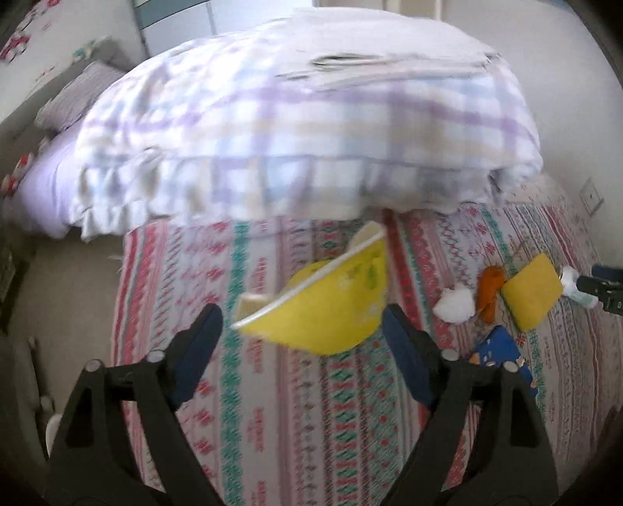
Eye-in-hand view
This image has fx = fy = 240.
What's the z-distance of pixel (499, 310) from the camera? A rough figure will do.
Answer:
It's 175 millimeters away.
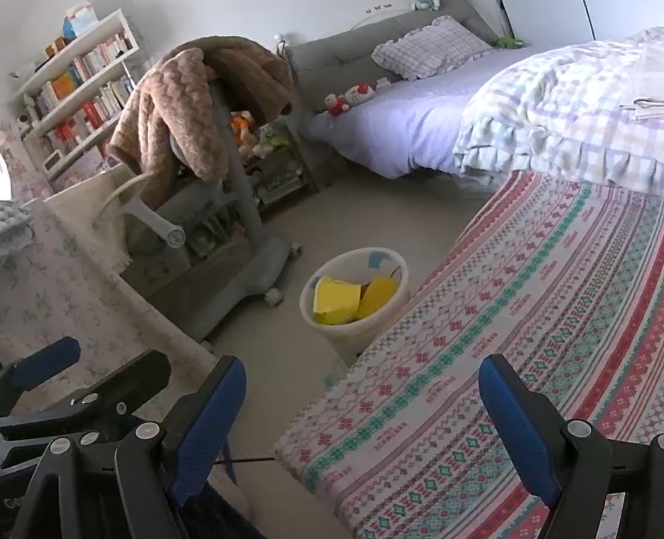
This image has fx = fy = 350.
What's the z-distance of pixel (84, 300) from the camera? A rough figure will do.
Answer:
It's 517 millimeters away.
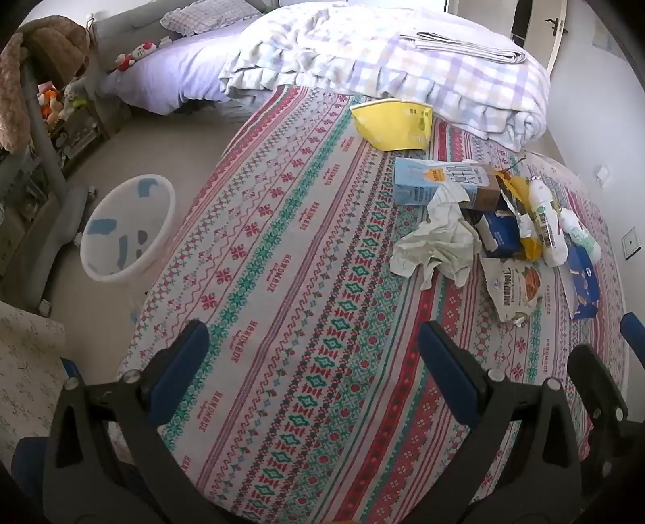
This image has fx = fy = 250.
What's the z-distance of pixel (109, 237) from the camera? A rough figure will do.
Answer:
It's 310 millimeters away.
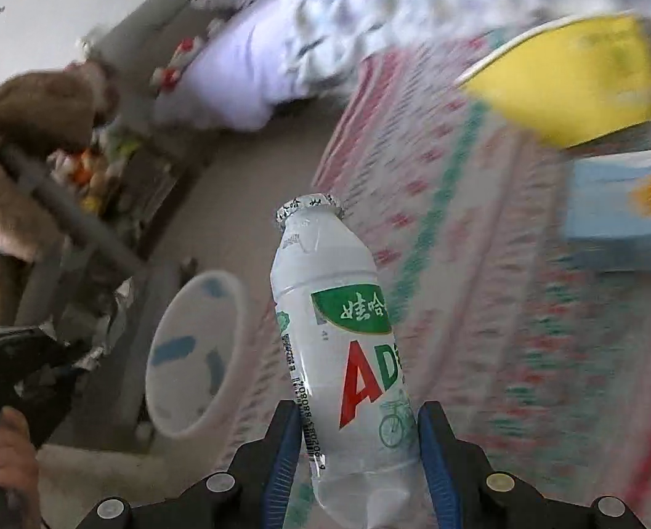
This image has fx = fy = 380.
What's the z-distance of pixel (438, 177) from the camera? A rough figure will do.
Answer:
It's 245 millimeters away.
